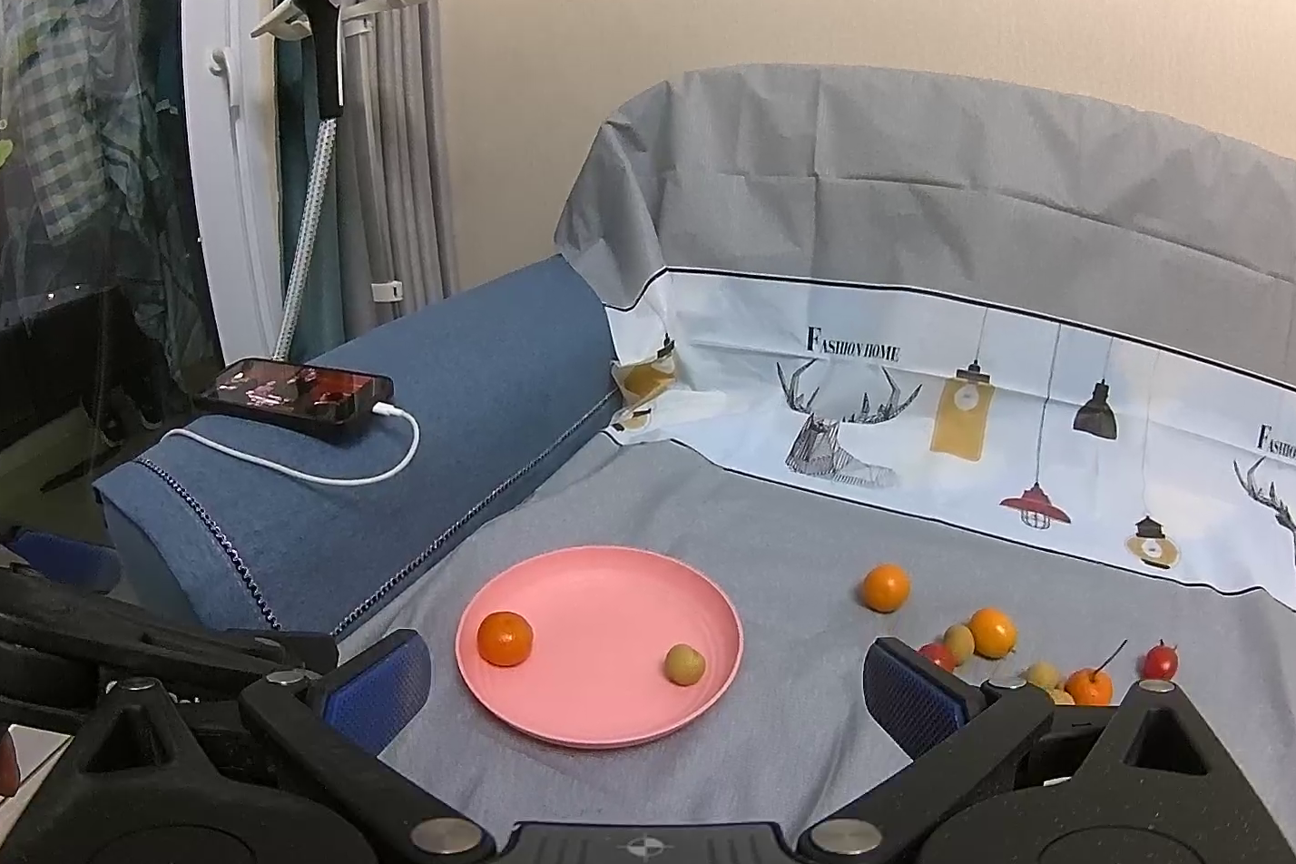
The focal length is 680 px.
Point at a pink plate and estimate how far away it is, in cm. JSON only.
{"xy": [606, 611], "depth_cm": 51.7}
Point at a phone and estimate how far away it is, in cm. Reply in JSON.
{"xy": [309, 398], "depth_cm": 46.1}
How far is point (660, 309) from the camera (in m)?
0.79
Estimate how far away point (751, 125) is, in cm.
74.7
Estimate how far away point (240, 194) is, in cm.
97.9
